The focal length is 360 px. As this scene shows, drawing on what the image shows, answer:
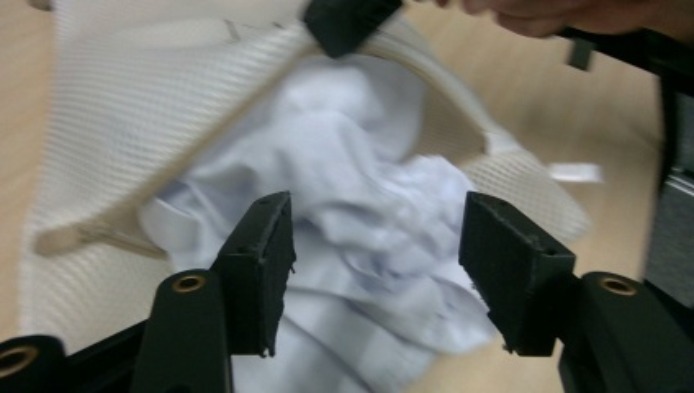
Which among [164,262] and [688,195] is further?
[688,195]

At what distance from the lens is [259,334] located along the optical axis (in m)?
0.07

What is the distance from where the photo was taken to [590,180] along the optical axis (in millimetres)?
259

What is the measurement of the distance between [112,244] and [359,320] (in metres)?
0.15

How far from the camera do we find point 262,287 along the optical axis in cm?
7.0

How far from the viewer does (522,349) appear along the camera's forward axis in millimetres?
73

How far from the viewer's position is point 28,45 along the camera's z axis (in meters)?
0.28

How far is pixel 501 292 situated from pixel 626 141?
28.4 centimetres

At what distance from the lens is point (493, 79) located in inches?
12.11

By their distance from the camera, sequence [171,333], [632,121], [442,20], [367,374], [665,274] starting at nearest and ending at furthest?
[171,333], [367,374], [632,121], [442,20], [665,274]

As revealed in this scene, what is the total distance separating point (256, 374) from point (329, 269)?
6.4cm

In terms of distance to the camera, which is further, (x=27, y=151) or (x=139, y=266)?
(x=27, y=151)

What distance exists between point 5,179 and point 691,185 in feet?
5.10

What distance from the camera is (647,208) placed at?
251mm

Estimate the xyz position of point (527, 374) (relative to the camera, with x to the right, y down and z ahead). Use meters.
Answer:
(0.097, 0.095, 0.189)

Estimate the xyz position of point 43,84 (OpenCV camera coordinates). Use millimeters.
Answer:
(-228, -85, 265)

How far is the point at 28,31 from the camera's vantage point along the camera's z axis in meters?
0.29

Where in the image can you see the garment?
[367, 205]
